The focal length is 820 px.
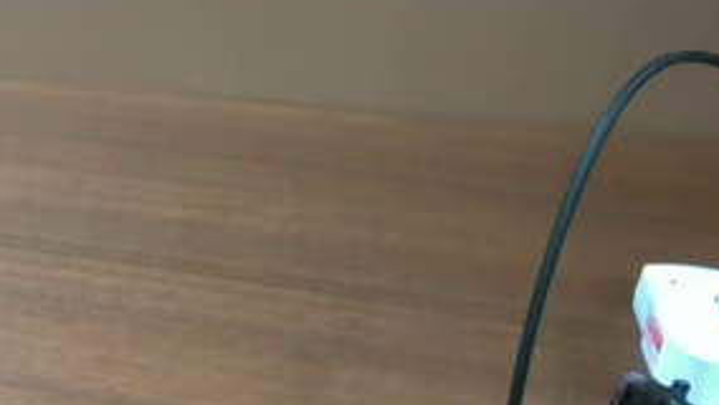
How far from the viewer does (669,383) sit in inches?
14.87

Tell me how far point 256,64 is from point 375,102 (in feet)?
0.308

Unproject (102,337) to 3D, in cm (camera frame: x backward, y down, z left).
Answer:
(-37.4, 6.3, 11.9)

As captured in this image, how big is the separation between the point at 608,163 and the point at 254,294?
0.905 ft

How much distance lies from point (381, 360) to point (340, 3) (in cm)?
29.6

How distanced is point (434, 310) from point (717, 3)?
1.037 ft

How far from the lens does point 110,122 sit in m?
0.563

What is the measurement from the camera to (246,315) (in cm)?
40.1

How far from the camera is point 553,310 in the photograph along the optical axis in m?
0.429

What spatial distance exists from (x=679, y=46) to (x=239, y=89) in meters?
0.310

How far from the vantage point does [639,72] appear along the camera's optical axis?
0.588 m

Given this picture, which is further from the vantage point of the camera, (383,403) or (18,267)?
(18,267)

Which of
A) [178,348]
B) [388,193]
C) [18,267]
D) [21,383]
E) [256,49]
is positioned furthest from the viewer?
[256,49]

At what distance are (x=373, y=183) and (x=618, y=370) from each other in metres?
0.185

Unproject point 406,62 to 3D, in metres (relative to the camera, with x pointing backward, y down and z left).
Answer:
(-0.609, -0.103, -0.033)

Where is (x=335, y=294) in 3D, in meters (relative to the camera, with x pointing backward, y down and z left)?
(-0.422, 0.046, 0.014)

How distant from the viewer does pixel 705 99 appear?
2.025ft

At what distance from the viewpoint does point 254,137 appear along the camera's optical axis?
1.841 feet

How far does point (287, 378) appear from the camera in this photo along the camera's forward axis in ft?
1.204

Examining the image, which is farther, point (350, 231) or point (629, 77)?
point (629, 77)

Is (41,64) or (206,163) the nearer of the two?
(206,163)

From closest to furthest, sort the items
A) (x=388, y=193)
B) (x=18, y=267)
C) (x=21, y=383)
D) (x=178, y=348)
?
1. (x=21, y=383)
2. (x=178, y=348)
3. (x=18, y=267)
4. (x=388, y=193)

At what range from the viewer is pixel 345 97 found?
625 mm
